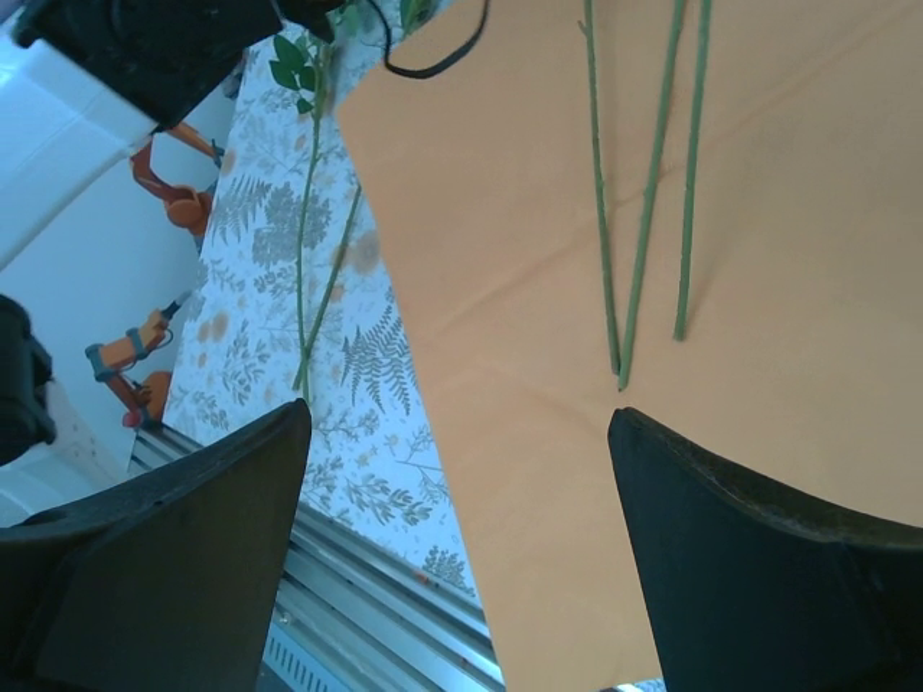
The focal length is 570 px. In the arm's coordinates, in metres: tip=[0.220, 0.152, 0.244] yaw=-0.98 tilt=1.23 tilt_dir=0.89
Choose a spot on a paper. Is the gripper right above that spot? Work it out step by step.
Paper: at (793, 378)
Spot straight below the gripper: (720, 456)
Offset right in the picture ≈ 0.043 m
Offset up in the picture ≈ 0.040 m
Picture right, in the arm's axes = (cos(yaw), sin(yaw)) = (cos(-0.98), sin(-0.98)) = (0.557, -0.830)
Picture up, in the arm's axes = (-sin(yaw), cos(yaw)) = (0.830, 0.557)
Move = offset right * picture right + offset up * picture up = 0.043 * (0.557, -0.830) + 0.040 * (0.830, 0.557) = (0.057, -0.013) m
Goal = tip + move = (0.220, 0.152) + (0.057, -0.013) = (0.277, 0.139) m
Distance to move = sqrt(0.057^2 + (-0.013)^2) = 0.058 m
Lined up (within 0.02 m)? 0.058 >= 0.02, so no
